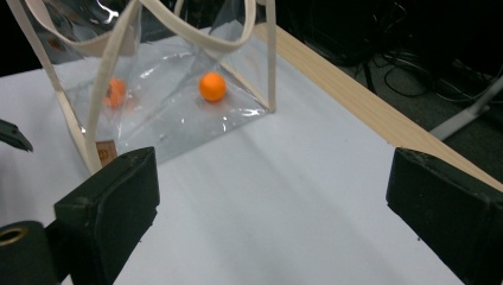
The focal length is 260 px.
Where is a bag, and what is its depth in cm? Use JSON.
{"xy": [163, 80], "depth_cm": 41.7}
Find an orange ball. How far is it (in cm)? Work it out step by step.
Position in the image: (211, 87)
Endpoints: (212, 73), (212, 101)
Size in pixels = 101 − 73 = 28 px
Physical size ≈ 4.1 cm
Depth = focal length × physical size ÷ size in pixels = 260 × 4.1 ÷ 28 = 38.1 cm
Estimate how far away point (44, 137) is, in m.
0.329
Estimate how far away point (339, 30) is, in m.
1.534
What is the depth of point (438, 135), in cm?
122.3
